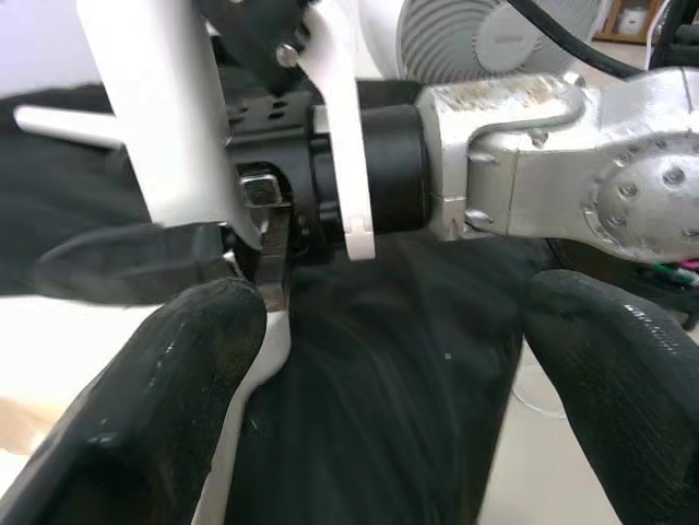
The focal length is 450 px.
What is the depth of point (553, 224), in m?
0.152
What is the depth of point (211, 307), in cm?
7.9
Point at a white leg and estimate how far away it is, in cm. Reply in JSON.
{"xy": [149, 44], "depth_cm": 12.8}
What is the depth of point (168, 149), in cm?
14.1
